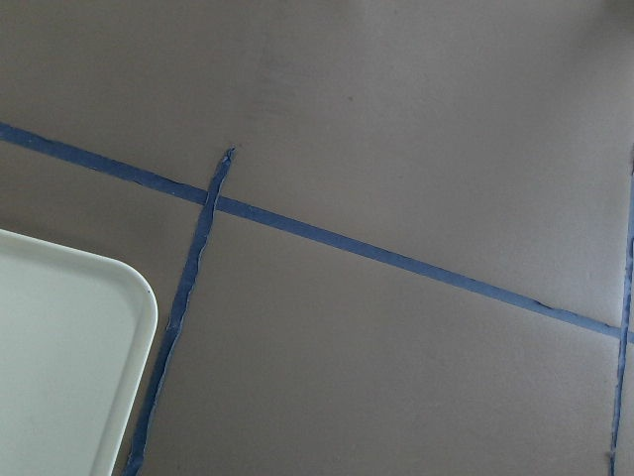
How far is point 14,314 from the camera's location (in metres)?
0.255

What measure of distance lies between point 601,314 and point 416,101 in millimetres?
265

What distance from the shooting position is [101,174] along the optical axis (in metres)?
0.283

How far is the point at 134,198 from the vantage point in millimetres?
288

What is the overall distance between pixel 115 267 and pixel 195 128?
0.104 metres

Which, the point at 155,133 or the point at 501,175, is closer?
the point at 155,133

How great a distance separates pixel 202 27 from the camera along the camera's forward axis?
12.52 inches

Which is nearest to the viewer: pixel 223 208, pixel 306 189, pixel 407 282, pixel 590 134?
pixel 223 208

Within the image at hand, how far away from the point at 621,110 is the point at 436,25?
0.233 meters

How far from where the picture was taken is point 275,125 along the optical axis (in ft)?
1.082

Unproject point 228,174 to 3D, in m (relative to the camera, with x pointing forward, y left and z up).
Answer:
(0.313, 0.060, 0.045)

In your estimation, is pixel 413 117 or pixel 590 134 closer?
pixel 413 117

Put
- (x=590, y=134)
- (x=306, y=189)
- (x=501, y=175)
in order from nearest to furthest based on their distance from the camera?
(x=306, y=189)
(x=501, y=175)
(x=590, y=134)

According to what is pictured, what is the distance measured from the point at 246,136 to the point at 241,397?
0.175 m

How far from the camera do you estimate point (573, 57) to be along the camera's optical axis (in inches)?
17.99

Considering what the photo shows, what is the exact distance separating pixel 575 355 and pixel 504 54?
11.03 inches

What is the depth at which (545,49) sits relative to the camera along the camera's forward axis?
44.4cm

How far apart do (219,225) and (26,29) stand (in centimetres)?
16.5

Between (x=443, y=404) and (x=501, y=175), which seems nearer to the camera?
(x=443, y=404)

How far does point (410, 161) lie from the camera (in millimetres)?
369

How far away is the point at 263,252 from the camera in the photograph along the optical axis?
12.41 inches

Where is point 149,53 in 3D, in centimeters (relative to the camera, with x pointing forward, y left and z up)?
(30.2, 11.1, 12.3)

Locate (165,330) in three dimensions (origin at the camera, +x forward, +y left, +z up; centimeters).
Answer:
(28.6, 9.4, -5.6)
